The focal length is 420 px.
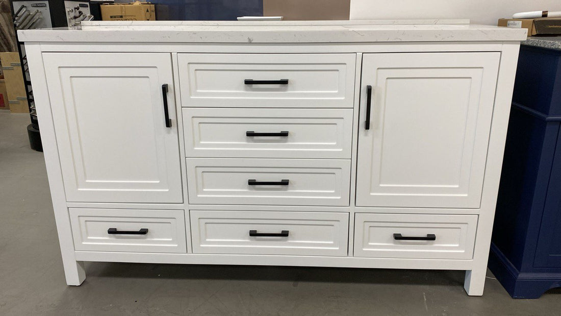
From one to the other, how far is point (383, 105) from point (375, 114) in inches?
1.5

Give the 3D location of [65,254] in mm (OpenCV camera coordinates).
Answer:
(-827, 373, 1609)

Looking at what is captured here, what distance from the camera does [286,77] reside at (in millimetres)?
1361

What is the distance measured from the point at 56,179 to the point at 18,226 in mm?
885

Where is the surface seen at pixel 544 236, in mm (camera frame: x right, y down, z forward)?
(949, 280, 1502)

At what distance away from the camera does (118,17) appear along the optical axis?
3.28 meters

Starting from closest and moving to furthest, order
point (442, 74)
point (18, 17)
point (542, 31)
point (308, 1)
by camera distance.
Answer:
point (442, 74)
point (542, 31)
point (308, 1)
point (18, 17)

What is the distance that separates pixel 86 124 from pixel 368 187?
1.01 metres

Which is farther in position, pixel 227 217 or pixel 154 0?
pixel 154 0

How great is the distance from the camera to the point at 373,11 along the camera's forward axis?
5.96 feet

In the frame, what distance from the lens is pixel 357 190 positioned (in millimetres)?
1471

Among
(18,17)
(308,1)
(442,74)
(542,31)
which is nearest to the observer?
(442,74)

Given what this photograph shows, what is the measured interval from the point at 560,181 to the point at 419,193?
0.48m

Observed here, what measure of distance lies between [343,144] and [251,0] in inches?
71.7

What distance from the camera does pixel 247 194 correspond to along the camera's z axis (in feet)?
4.92

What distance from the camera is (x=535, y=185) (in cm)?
145

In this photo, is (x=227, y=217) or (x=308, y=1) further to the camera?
(x=308, y=1)

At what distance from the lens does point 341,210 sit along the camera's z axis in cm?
150

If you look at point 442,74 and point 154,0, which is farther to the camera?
point 154,0

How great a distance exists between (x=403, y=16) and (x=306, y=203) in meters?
0.94

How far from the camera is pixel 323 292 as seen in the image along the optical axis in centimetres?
161

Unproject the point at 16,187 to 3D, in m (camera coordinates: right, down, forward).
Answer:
(-1.68, 0.19, 2.66)

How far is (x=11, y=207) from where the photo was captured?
2387 millimetres
